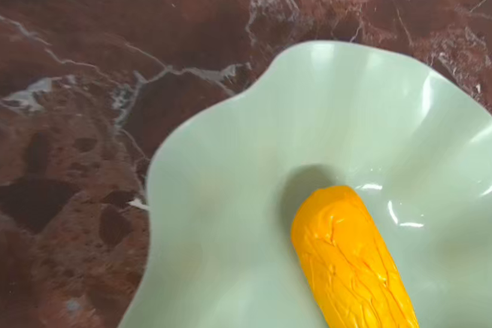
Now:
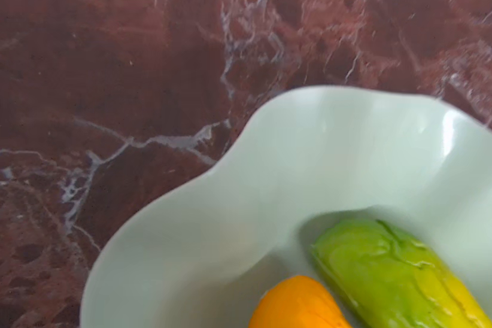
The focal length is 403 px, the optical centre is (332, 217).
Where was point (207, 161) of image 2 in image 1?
[230, 93]
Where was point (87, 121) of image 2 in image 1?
[135, 47]
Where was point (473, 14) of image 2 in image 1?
[462, 4]
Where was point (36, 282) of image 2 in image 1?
[89, 169]
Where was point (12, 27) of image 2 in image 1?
out of view
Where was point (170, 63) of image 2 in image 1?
[204, 10]
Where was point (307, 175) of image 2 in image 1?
[315, 103]
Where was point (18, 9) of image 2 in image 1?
out of view
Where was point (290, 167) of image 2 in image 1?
[303, 92]
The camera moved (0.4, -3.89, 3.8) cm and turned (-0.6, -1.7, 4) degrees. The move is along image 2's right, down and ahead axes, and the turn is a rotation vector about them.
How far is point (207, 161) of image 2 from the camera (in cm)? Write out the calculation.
In image 1: (230, 93)
Lens distortion: small, but non-square pixels can throw off triangulation
Depth by eye ≈ 19.1 cm
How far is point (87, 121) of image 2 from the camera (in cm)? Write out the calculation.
In image 1: (135, 47)
Lens distortion: small, but non-square pixels can throw off triangulation
Depth by eye ≈ 17.3 cm
